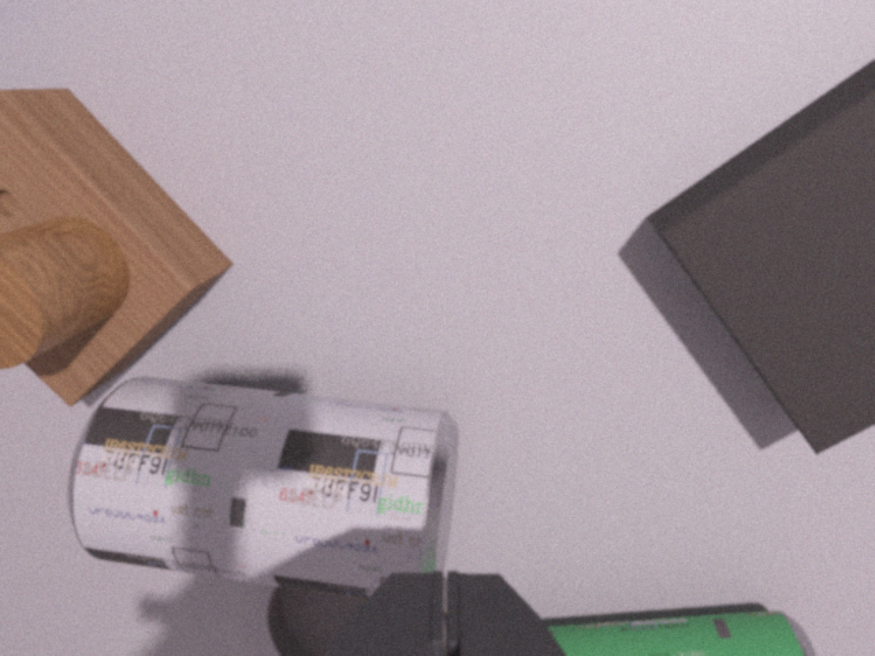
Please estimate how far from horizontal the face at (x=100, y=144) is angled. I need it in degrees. 90 degrees
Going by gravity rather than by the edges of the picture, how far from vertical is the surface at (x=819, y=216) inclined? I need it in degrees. 90 degrees
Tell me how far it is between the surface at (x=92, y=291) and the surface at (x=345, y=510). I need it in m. 0.101m
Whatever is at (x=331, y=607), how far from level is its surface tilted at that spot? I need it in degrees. 0 degrees
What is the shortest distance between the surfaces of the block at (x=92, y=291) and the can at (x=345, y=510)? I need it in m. 0.006m
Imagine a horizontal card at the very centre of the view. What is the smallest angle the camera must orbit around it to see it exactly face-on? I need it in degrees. 22 degrees
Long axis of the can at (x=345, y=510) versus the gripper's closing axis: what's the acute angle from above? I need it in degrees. 3 degrees
